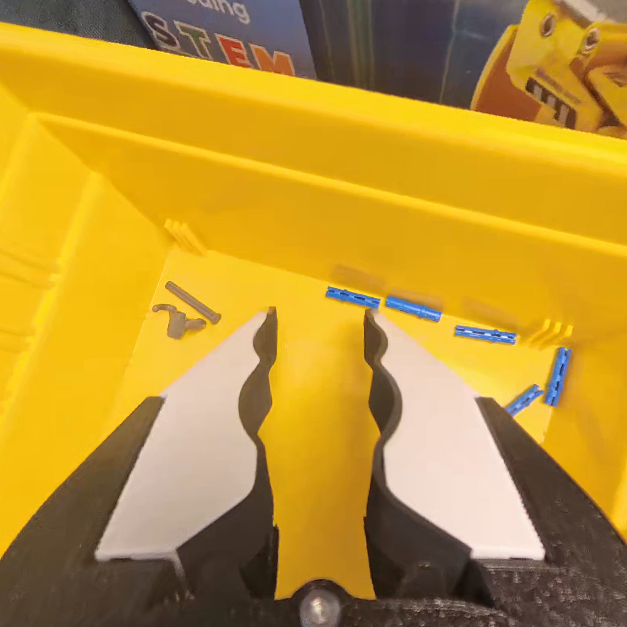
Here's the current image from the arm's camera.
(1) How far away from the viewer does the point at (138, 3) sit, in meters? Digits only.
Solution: 0.115
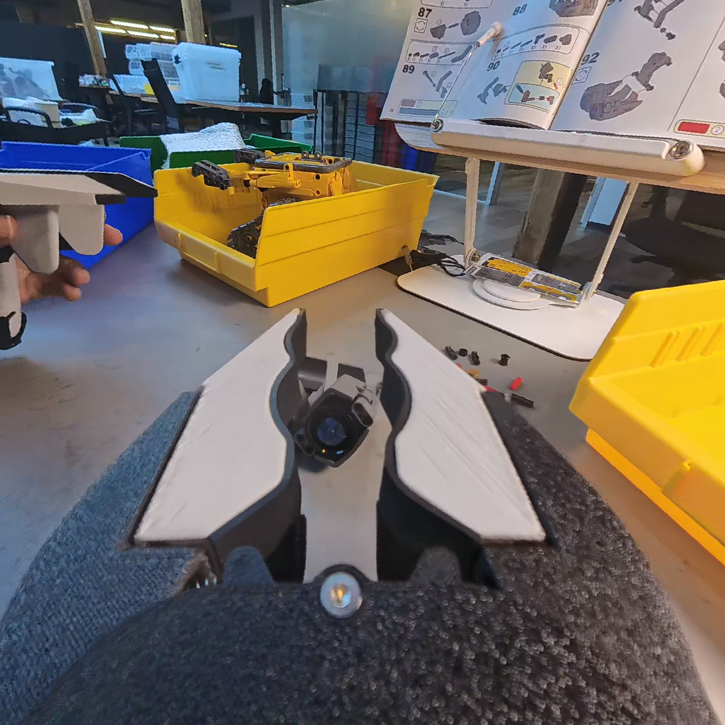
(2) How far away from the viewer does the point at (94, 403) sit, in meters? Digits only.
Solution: 0.253
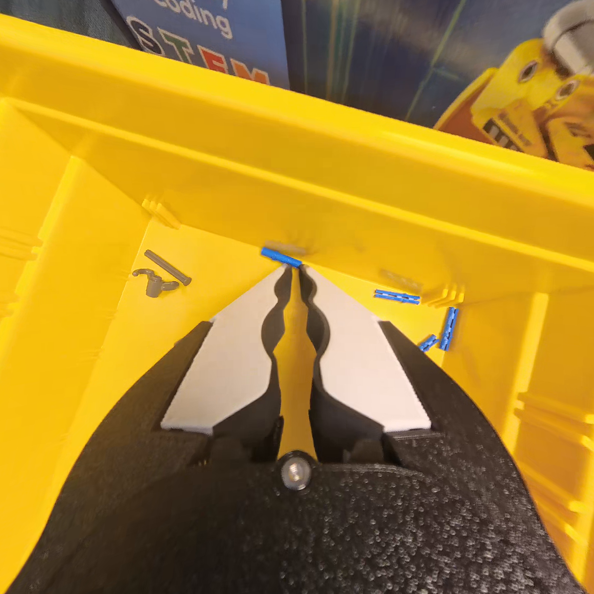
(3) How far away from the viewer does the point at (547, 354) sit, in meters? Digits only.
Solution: 0.096
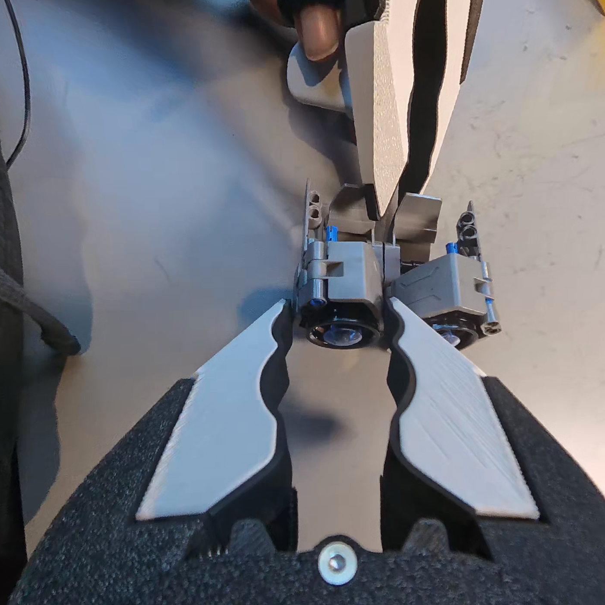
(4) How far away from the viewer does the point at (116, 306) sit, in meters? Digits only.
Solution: 0.162
